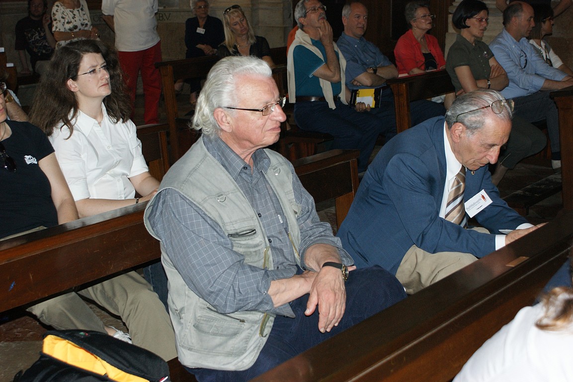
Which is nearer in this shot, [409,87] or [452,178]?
[452,178]

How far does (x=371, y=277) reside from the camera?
6.33 feet

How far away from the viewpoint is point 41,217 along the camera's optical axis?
2.33m

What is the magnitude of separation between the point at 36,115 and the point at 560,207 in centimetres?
343

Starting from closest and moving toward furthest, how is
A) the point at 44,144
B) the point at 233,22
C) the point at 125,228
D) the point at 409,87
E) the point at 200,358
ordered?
the point at 200,358 → the point at 125,228 → the point at 44,144 → the point at 409,87 → the point at 233,22

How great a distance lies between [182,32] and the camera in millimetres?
9570

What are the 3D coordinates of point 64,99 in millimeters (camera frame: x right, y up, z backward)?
(-984, 405, -2600)

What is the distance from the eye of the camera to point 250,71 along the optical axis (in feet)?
6.08

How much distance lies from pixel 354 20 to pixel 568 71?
2059mm

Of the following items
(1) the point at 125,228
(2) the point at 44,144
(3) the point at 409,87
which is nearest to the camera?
(1) the point at 125,228

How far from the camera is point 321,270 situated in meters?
1.80

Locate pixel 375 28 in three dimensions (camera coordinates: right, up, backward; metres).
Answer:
(1.17, 2.13, -7.68)

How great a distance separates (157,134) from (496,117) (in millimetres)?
1964

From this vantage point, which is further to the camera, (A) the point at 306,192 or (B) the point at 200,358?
(A) the point at 306,192

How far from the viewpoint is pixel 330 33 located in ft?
14.5

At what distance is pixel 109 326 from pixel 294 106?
2.45 m

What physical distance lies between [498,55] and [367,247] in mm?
3096

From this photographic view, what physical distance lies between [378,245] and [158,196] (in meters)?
0.96

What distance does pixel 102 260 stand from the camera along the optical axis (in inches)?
76.2

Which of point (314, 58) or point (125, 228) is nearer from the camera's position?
point (125, 228)

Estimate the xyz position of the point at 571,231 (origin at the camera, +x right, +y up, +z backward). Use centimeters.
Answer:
(85, -12, -175)

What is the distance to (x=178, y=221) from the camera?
1.64 metres

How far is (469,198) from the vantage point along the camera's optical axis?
8.04ft
